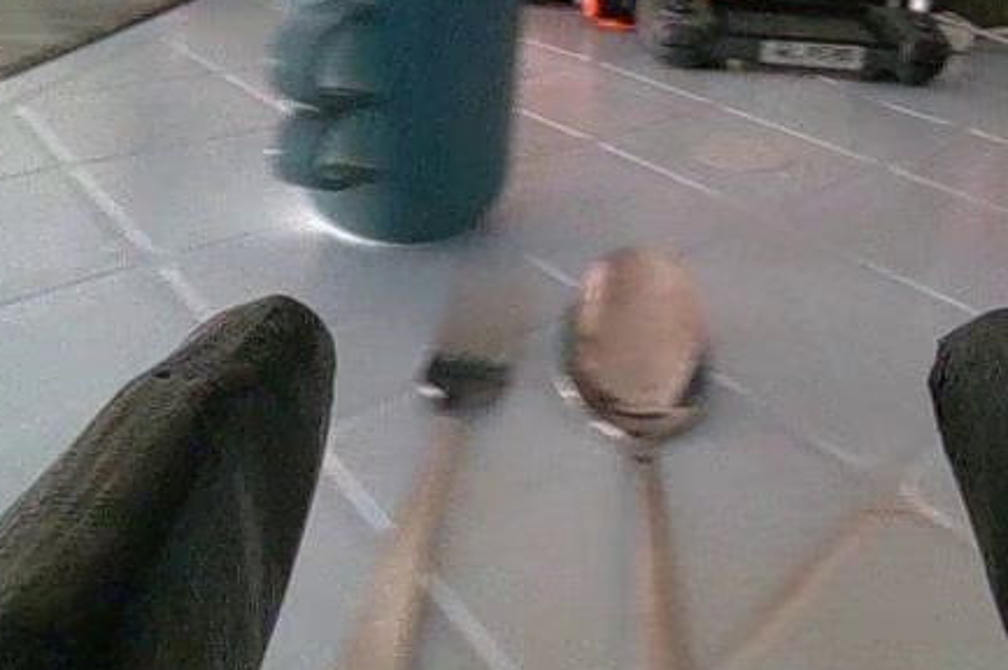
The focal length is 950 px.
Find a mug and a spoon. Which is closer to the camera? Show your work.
Mug: pixel (392, 84), depth ~ 27.2 cm
Spoon: pixel (634, 354), depth ~ 23.1 cm
Compare the depths: 23.1 < 27.2
Answer: spoon
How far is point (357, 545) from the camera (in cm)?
18.2
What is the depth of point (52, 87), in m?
0.461
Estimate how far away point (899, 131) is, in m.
0.484
